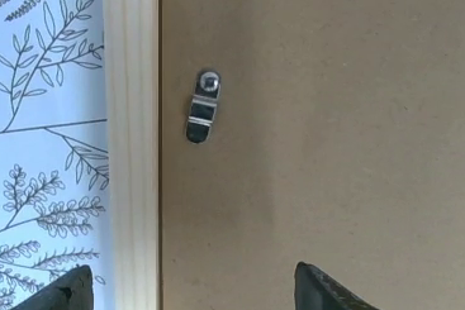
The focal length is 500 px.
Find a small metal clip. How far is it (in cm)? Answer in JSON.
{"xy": [207, 86], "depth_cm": 15.5}
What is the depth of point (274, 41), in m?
0.155
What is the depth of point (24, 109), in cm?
16.4
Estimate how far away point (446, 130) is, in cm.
16.5
